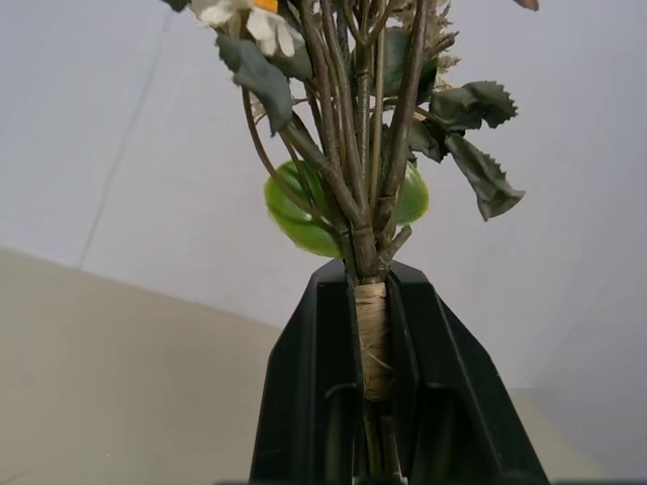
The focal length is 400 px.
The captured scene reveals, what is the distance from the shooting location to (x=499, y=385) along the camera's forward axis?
63mm

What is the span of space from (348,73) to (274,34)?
0.066 ft

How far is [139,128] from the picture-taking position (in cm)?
42.8

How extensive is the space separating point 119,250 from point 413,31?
45.6 centimetres

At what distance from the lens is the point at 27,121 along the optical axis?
0.395 m

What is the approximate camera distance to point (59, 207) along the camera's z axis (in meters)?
0.429

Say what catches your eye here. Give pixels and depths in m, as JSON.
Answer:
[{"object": "wrapped stems", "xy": [371, 323], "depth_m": 0.082}]

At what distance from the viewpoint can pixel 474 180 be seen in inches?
4.40

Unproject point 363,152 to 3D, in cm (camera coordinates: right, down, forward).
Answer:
(0.9, -2.1, 8.8)

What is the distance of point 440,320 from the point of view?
7.1 cm

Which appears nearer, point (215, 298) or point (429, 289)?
point (429, 289)

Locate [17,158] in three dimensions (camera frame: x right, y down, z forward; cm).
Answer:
(-31.4, -9.0, 40.3)

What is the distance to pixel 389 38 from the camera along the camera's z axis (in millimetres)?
92

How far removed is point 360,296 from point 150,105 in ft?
1.386

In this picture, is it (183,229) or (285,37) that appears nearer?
(285,37)

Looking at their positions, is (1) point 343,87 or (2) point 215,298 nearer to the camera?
(1) point 343,87

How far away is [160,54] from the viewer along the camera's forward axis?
40.9 centimetres
